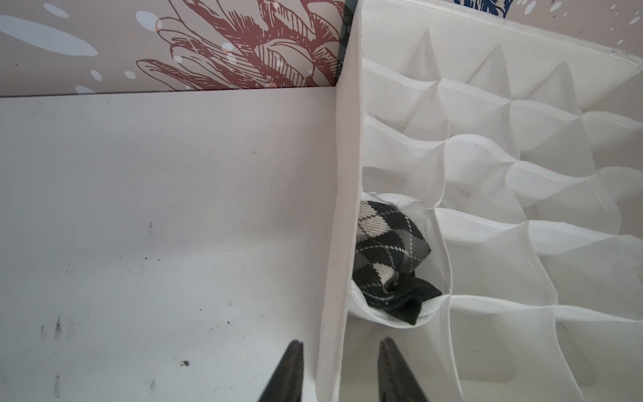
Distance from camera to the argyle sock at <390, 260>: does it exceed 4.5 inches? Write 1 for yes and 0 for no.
1

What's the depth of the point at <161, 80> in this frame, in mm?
Approx. 316 millimeters

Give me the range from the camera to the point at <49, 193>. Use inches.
Approx. 10.1 inches

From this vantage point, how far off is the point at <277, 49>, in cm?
Approx. 30.8 centimeters

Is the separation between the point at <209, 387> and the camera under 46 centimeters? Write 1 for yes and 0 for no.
1

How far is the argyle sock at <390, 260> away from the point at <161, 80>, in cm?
Approx. 31.2 centimeters

